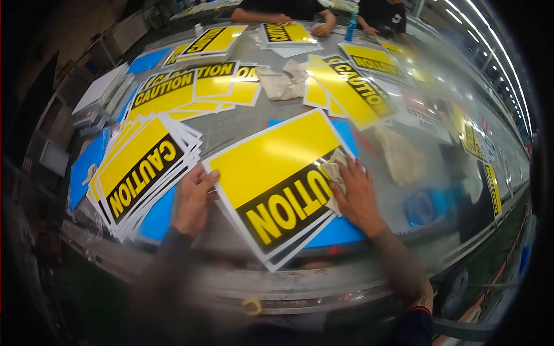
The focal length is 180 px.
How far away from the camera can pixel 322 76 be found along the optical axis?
1.883ft

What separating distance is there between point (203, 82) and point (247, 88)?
0.19 metres

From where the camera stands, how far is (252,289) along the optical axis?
12.80 inches

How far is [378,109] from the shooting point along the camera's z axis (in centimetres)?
52.4

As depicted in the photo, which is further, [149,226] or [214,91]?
[214,91]

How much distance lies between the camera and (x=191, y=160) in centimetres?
45.3

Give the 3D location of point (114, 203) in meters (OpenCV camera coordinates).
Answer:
(-0.495, 0.091, 0.385)

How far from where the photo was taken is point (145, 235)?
0.37 m

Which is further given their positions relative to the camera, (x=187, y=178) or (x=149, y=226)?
(x=149, y=226)

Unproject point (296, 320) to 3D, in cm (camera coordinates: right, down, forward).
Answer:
(6.4, 38.1, 34.4)

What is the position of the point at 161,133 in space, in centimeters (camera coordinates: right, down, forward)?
(-36.0, -13.3, 48.4)

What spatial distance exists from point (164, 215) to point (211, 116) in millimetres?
330

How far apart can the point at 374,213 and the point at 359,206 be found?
4.0cm

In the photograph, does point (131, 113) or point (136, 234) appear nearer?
point (136, 234)

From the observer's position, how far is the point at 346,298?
0.29 meters

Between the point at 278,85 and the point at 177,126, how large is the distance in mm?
360

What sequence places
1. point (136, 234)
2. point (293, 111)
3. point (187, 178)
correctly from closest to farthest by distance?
1. point (187, 178)
2. point (136, 234)
3. point (293, 111)

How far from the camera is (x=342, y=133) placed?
0.48m

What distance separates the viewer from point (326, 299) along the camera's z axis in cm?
29.3

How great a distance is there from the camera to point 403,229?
36.7 cm

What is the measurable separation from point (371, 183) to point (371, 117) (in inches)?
10.28

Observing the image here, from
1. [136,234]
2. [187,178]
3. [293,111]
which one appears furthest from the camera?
[293,111]

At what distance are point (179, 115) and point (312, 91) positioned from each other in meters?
0.45
